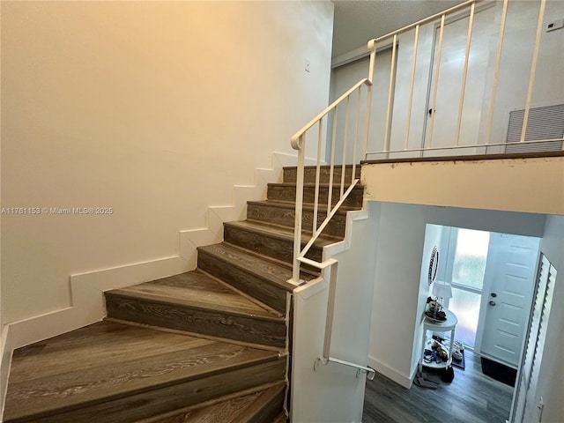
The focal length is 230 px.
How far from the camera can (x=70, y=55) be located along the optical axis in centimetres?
126

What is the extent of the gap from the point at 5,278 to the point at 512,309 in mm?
6139

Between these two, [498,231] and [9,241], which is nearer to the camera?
[9,241]

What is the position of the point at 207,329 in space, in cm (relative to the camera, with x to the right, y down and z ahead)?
(-42, 67, 132)

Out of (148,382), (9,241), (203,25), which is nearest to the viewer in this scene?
(148,382)

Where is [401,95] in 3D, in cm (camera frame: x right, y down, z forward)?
(170, -165, 329)

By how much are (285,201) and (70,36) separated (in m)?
1.75

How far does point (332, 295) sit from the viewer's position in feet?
4.48

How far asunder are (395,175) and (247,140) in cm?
136

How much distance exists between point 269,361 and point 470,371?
4.45 meters

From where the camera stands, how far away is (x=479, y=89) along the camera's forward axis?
2676 millimetres

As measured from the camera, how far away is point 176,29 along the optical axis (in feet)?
5.45

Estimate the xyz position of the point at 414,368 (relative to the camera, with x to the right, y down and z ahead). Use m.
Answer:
(1.91, 2.26, 3.33)

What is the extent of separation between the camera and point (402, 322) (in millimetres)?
3184

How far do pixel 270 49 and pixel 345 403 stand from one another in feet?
10.7

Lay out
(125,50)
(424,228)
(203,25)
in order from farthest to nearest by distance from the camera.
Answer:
(424,228) → (203,25) → (125,50)

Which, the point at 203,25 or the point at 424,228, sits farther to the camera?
the point at 424,228

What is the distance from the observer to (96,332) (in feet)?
4.35

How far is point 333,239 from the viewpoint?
1.55 meters

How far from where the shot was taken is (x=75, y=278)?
1.35 m

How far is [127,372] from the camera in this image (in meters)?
1.01

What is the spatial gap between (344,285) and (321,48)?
2.78 metres

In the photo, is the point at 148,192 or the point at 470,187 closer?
the point at 470,187
